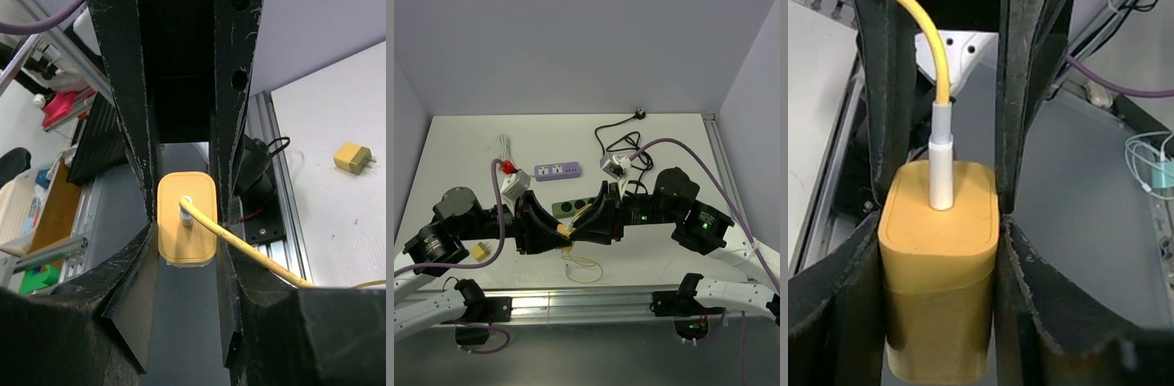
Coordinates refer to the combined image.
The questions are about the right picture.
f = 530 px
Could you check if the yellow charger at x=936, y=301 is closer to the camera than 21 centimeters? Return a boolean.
true
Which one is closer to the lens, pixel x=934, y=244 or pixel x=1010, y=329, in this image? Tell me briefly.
Pixel x=1010, y=329 is closer.
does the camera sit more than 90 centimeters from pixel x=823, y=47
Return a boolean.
false
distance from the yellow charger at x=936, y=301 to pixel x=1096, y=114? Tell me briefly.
Close to 85.5 centimeters.
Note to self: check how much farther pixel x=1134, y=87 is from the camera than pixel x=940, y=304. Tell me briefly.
90.2 centimeters farther.
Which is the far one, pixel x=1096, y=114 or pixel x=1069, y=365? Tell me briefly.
Pixel x=1096, y=114 sits farther back.
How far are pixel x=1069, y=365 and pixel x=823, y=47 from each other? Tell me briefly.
Around 69.2 centimeters.
